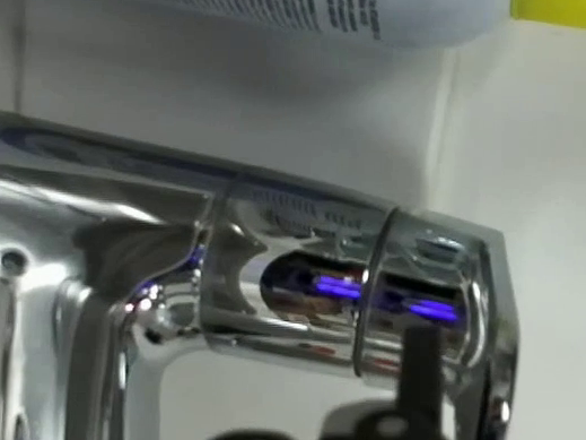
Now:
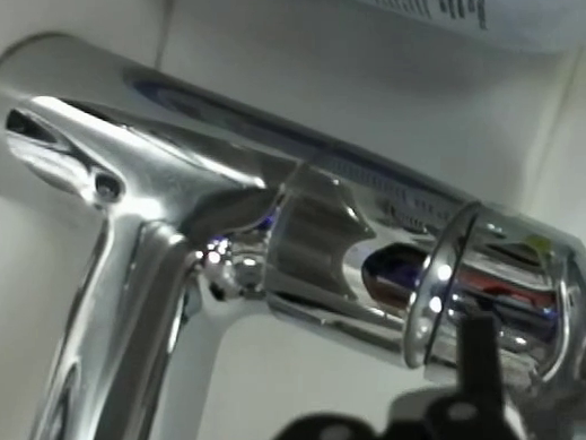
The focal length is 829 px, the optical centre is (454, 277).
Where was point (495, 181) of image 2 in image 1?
[394, 182]
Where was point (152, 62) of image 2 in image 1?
[13, 106]
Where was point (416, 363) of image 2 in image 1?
[365, 373]
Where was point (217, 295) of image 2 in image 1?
[153, 340]
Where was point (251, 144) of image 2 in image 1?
[151, 182]
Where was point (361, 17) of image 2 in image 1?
[234, 29]
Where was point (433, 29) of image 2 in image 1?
[310, 34]
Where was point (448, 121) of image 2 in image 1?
[341, 123]
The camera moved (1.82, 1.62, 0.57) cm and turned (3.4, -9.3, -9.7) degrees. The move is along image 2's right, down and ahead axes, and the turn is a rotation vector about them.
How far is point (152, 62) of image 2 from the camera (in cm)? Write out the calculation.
Same point in image 1: (13, 106)
Lens distortion: small
Without the rotation = (13, 106) rotated by (-3.4, 9.3, 9.7) degrees = (204, 111)
Disparity in x = 204 - 152 = 52 px
Pixels from centre = 204 - 454 = -250 px
Depth = (focal length · move right - pixels from centre · move ahead) / disparity = (829 · 1.82 - (-250) · 0.57) / 52 = (1508.78 - (-142.5)) / 52 = 1651.28 / 52 = 31.8 cm
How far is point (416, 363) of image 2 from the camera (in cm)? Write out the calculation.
Same point in image 1: (365, 373)
Lens distortion: small
Without the rotation = (365, 373) rotated by (-3.4, 9.3, 9.7) degrees = (480, 417)
Disparity in x = 480 - 416 = 64 px
Pixels from centre = 480 - 454 = 26 px
Depth = (focal length · move right - pixels from centre · move ahead) / disparity = (829 · 1.82 - 26 · 0.57) / 64 = (1508.78 - 14.82) / 64 = 1493.96 / 64 = 23.3 cm
